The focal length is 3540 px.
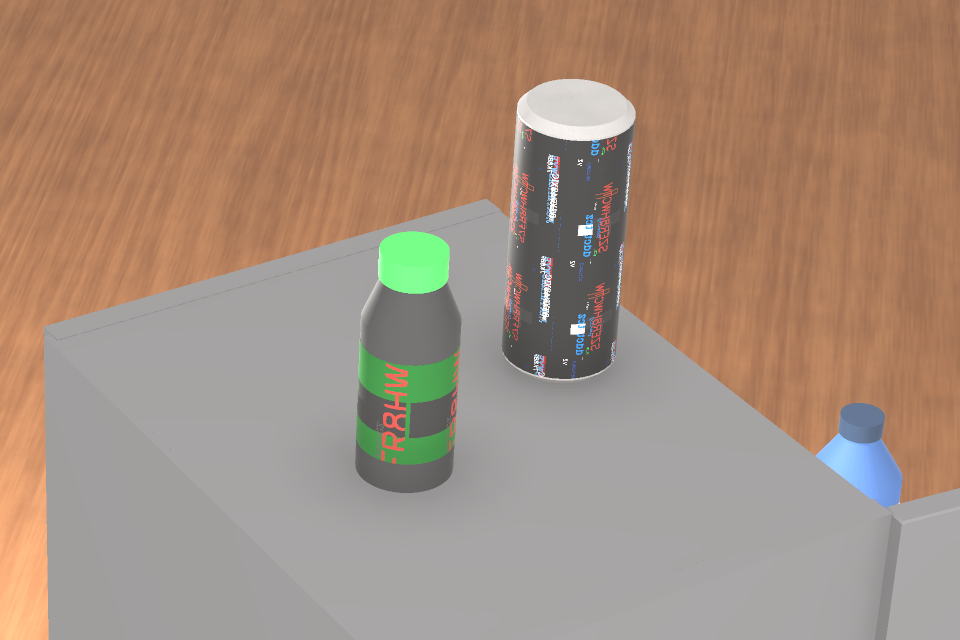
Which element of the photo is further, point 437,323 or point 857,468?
point 857,468

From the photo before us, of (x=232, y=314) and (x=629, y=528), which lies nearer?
(x=629, y=528)

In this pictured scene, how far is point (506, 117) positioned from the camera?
3021mm

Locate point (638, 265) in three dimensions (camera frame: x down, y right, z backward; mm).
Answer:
(-43, 126, -2820)

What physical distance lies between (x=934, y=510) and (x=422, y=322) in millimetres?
244

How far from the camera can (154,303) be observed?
166.7 centimetres

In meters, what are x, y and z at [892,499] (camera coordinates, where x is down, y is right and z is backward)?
(0.120, 0.276, -2.373)

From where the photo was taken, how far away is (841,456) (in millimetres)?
2364

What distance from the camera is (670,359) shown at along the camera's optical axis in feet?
5.41

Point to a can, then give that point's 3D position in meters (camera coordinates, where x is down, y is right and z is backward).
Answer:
(567,229), at (-0.040, 0.039, -1.579)

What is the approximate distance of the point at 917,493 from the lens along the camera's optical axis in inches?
100.93

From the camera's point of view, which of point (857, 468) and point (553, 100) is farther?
point (857, 468)

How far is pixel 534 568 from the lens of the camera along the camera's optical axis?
1501 mm

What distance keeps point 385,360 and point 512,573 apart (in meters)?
0.11

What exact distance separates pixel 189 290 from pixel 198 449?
135 mm

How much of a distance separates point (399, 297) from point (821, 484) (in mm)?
213

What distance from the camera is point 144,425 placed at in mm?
1579

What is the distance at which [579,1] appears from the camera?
126.69 inches
